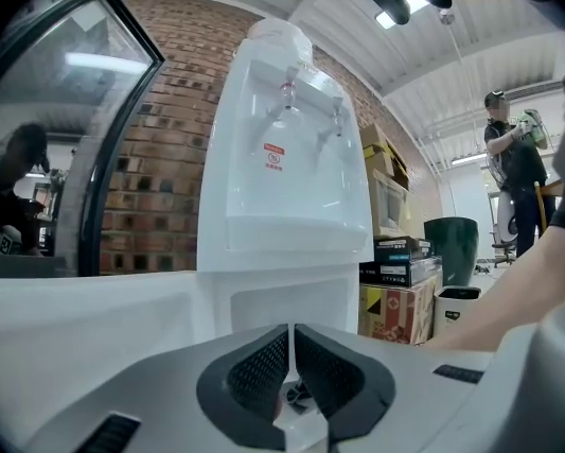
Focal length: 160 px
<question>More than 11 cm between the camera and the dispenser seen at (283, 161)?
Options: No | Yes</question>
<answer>Yes</answer>
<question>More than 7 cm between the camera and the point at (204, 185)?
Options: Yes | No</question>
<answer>Yes</answer>
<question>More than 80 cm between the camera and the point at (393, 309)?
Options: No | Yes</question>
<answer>No</answer>
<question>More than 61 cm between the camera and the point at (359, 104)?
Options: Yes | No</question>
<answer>Yes</answer>
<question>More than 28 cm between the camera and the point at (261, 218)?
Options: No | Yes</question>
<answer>No</answer>
